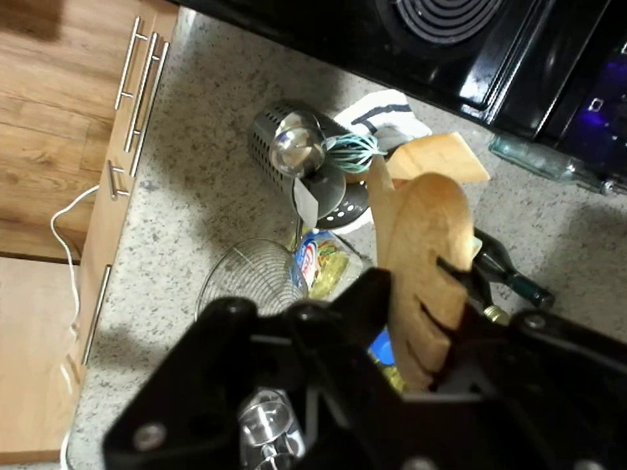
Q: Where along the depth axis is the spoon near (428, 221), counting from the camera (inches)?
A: 5.4 in.
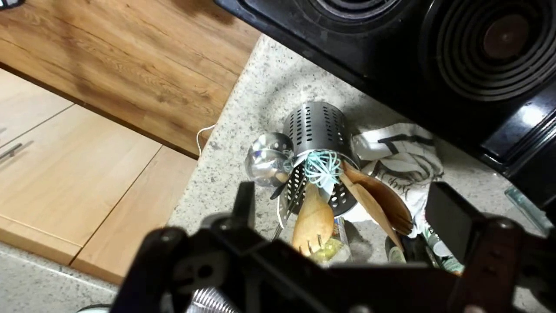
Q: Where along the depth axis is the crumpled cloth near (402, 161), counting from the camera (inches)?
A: 22.3 in.
